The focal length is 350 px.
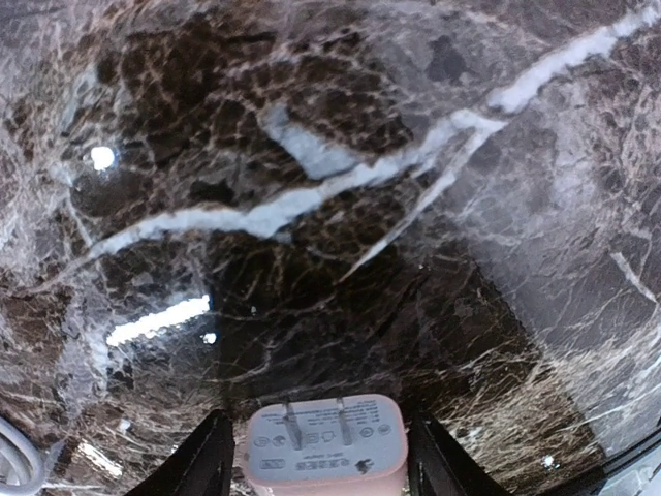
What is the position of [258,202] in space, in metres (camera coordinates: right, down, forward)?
(-0.012, -0.009, 0.068)

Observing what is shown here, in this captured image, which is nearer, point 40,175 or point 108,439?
point 40,175

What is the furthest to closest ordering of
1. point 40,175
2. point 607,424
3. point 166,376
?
point 607,424, point 166,376, point 40,175

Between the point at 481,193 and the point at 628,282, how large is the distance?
67mm

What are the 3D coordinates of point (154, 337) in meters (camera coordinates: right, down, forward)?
(-0.043, 0.023, 0.083)

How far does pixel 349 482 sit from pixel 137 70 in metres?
0.099

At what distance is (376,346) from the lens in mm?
85

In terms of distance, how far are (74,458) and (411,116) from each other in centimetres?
18.9

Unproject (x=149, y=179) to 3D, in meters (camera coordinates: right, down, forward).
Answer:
(-0.034, -0.014, 0.064)

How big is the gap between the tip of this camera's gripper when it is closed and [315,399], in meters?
0.010

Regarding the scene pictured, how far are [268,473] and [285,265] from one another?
0.051 m

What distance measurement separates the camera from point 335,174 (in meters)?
0.066

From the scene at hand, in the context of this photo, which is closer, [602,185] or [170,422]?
[602,185]

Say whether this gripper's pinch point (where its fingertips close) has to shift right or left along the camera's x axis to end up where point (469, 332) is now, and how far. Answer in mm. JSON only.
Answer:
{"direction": "right", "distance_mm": 38}

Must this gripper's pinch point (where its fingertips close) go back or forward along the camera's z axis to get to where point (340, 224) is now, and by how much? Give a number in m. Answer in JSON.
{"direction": "back", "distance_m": 0.023}

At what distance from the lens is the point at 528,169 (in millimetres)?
66

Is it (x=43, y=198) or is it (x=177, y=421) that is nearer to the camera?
(x=43, y=198)

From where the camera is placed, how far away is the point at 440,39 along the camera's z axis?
0.054 meters

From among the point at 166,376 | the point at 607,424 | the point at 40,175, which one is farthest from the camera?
the point at 607,424

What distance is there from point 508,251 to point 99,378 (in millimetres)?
120

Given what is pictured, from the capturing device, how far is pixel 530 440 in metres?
0.116

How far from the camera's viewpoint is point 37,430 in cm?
10.9

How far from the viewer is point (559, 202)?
6.9 centimetres

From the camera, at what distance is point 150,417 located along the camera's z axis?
0.099 m

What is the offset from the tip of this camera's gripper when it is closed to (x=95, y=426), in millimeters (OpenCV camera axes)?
(-85, 15, 10)

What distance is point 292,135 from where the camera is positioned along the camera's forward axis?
0.062 meters
